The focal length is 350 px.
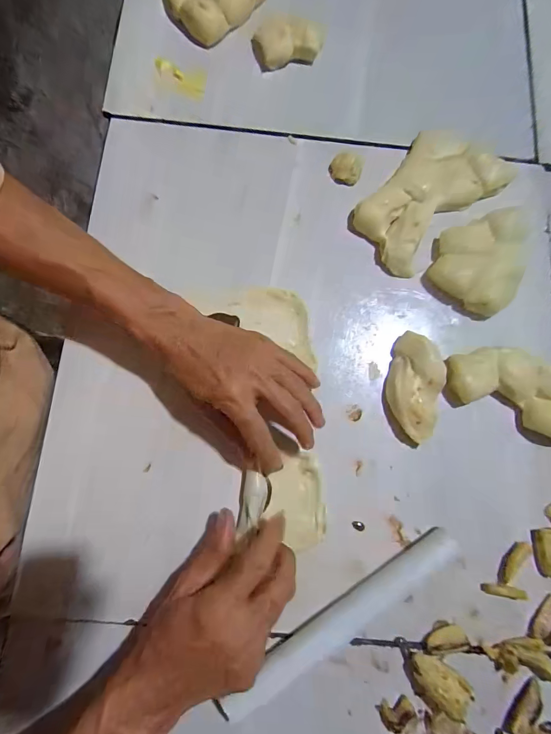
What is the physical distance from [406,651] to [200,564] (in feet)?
0.62

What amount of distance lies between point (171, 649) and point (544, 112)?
2.341 feet

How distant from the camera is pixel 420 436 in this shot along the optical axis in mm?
320

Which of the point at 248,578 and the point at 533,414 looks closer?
the point at 248,578

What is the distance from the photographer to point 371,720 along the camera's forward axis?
282mm

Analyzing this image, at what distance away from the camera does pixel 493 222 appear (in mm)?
364

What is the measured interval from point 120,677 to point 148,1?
647mm

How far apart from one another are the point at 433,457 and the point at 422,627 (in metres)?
0.21

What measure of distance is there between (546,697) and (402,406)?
10.46 inches

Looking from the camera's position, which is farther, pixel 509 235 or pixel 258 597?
pixel 509 235

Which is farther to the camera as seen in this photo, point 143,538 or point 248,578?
point 143,538

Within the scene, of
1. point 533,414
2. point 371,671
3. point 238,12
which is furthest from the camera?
point 238,12

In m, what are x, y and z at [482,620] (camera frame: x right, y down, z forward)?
(0.180, 0.220, 0.300)

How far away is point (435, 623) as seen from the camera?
0.30 m

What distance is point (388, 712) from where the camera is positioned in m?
0.28

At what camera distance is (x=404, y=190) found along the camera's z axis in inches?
14.38

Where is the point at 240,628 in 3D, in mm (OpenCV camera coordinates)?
(-23, 175, 231)

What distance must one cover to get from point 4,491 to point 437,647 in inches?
15.39

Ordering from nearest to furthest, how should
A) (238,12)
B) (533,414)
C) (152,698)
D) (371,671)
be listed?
1. (152,698)
2. (371,671)
3. (533,414)
4. (238,12)

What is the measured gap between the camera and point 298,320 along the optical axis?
356 millimetres

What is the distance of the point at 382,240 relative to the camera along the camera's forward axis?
358 mm

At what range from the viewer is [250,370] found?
0.879ft

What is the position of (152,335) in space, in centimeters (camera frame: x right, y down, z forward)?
(-9.7, -2.5, 27.4)
